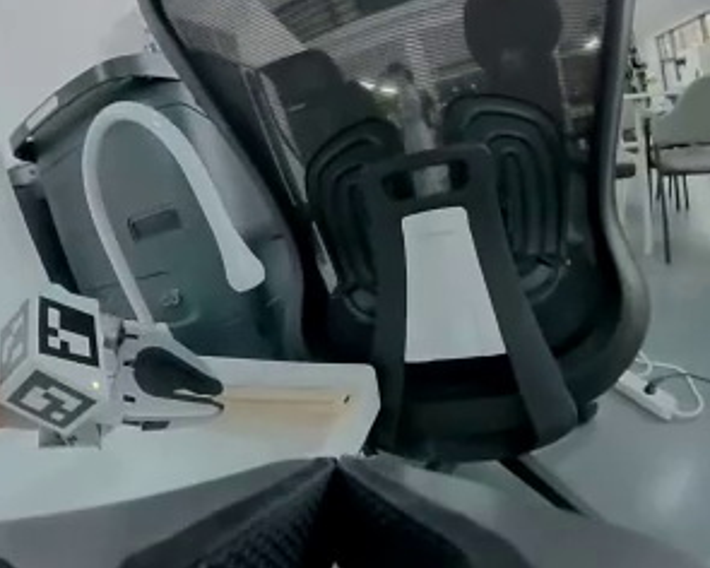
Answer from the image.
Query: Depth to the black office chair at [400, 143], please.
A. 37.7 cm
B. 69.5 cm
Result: A. 37.7 cm
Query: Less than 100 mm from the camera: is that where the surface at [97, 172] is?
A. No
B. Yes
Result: A. No
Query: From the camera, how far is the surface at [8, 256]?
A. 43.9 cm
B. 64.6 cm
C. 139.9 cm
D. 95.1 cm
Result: B. 64.6 cm
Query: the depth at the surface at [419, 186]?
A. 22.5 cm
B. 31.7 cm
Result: B. 31.7 cm
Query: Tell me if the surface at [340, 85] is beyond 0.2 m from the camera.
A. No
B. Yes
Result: B. Yes
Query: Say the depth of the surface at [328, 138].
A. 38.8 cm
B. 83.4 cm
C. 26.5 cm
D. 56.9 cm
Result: A. 38.8 cm
